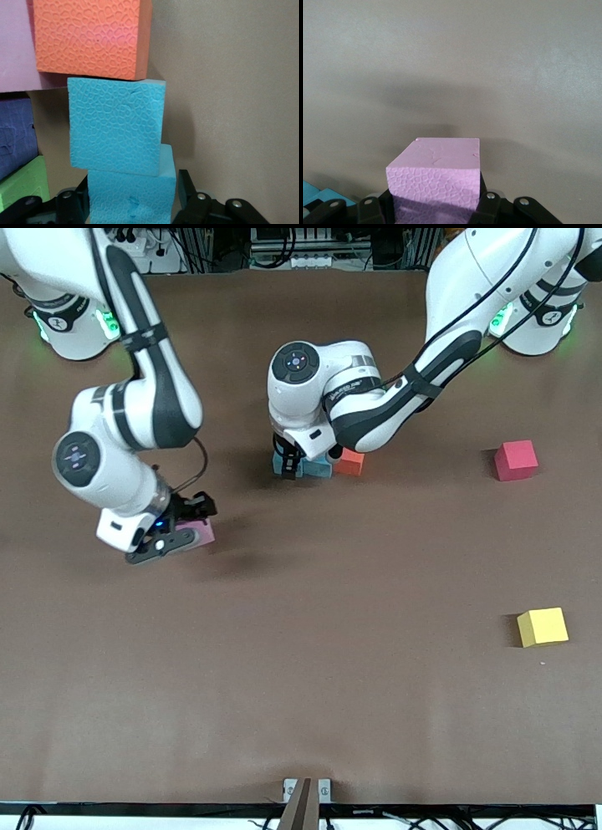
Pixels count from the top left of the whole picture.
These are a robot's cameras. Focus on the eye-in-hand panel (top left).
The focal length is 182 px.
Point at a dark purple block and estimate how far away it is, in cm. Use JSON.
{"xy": [14, 135], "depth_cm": 15.5}
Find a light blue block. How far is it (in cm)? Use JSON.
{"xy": [133, 198], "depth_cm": 12.3}
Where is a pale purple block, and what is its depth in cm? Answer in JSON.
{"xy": [14, 46], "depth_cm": 10.6}
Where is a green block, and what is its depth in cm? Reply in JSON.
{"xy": [23, 186], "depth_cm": 15.7}
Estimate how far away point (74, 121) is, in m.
0.112
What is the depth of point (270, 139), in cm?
16.4
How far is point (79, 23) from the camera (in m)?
0.099
